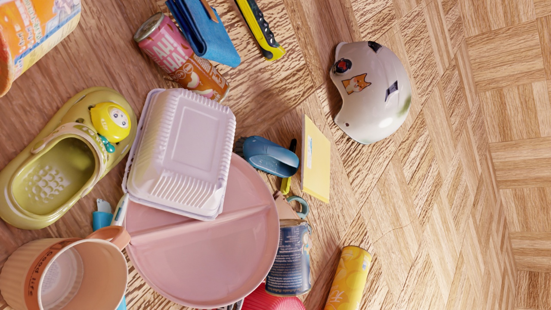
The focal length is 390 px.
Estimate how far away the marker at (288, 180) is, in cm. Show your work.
Edges: (292, 138), (284, 195)
Real size parallel to the image plane ≈ 11.4 cm
Apparent size = √((292 − 284)² + (195 − 138)²) = 58 px
Depth = focal length × real size / apparent size = 390 × 11.4 / 58 = 76.7 cm
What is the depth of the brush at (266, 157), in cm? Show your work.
Edges: (233, 151), (298, 157)
Real size parallel to the image plane ≈ 11.6 cm
Apparent size = √((298 − 233)² + (157 − 151)²) = 65 px
Depth = focal length × real size / apparent size = 390 × 11.6 / 65 = 69.6 cm
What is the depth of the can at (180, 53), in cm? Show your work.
Edges: (145, 21), (220, 102)
Real size parallel to the image plane ≈ 16.2 cm
Apparent size = √((220 − 145)² + (102 − 21)²) = 110 px
Depth = focal length × real size / apparent size = 390 × 16.2 / 110 = 57.4 cm
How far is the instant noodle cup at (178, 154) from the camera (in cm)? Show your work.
Edges: (199, 95), (167, 211)
Real size parallel to the image plane ≈ 16.2 cm
Apparent size = √((199 − 167)² + (211 − 95)²) = 120 px
Depth = focal length × real size / apparent size = 390 × 16.2 / 120 = 52.6 cm
